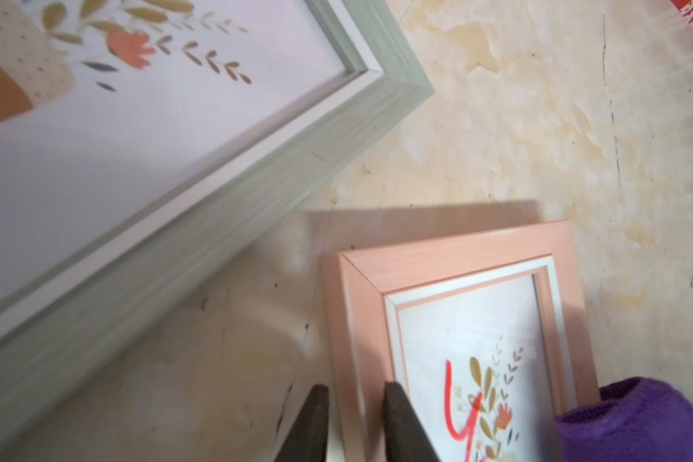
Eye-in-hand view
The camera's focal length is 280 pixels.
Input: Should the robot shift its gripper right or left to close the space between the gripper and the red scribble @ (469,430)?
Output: right
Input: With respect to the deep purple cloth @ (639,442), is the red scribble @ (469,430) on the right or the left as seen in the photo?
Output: left
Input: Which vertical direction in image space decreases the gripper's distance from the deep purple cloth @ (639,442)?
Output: down
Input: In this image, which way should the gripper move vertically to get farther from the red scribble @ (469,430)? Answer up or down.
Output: up
